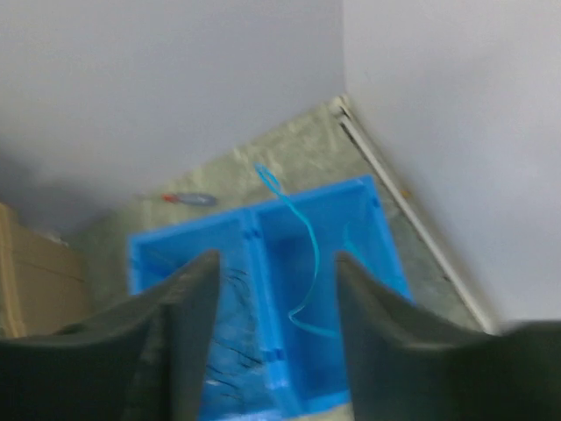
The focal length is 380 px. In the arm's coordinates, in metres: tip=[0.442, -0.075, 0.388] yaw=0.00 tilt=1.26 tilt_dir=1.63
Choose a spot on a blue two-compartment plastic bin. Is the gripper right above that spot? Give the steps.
Blue two-compartment plastic bin: at (279, 361)
Spot straight below the gripper: (337, 332)
Error right in the picture ≈ -0.054 m
Error up in the picture ≈ -0.037 m
Picture right, in the arm's axes = (cos(yaw), sin(yaw)) = (cos(0.00), sin(0.00)) = (1.000, 0.000)
Picture up, in the arm's axes = (-sin(yaw), cos(yaw)) = (0.000, 1.000)
Move = error right × picture right + error up × picture up = -0.054 × (1.000, 0.000) + (-0.037) × (0.000, 1.000) = (-0.054, -0.037) m
New position = tip + move = (0.442, -0.075) + (-0.054, -0.037) = (0.388, -0.112) m
Distance to move = √((-0.054)² + (-0.037)²) = 0.065 m
Lined up (within 0.02 m)? 0.065 ≥ 0.02, so no
